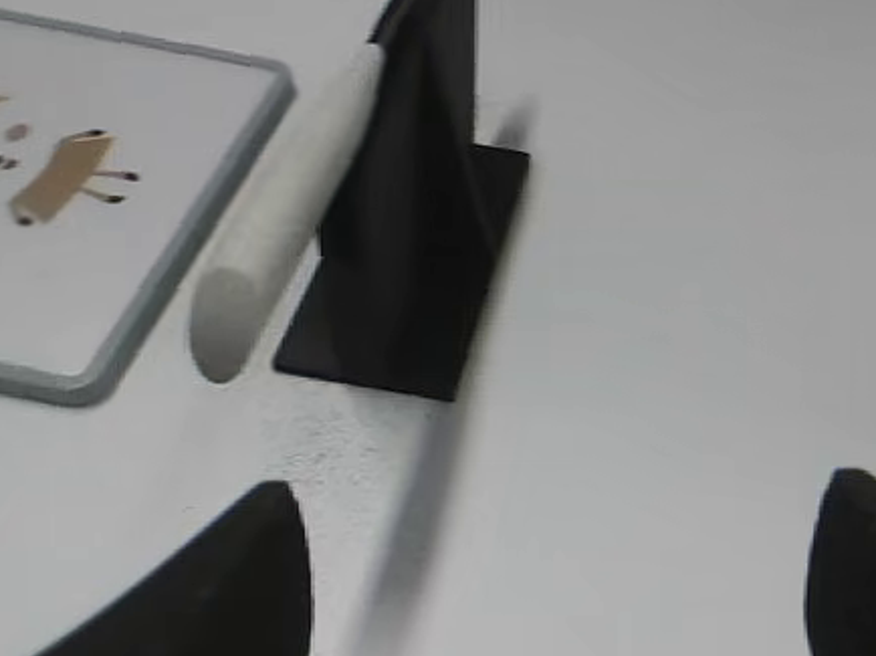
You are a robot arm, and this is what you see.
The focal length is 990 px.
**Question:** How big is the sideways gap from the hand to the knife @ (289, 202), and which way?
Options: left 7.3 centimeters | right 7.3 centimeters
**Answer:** left 7.3 centimeters

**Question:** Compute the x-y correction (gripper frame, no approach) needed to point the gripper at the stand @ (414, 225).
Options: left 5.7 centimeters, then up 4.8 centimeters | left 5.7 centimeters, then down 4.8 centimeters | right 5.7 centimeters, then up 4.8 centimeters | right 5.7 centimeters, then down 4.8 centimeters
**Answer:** left 5.7 centimeters, then down 4.8 centimeters

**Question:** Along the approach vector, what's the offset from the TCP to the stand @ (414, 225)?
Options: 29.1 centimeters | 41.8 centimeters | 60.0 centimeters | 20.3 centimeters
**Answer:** 29.1 centimeters

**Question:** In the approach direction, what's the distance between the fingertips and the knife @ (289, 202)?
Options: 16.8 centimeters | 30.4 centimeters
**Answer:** 16.8 centimeters

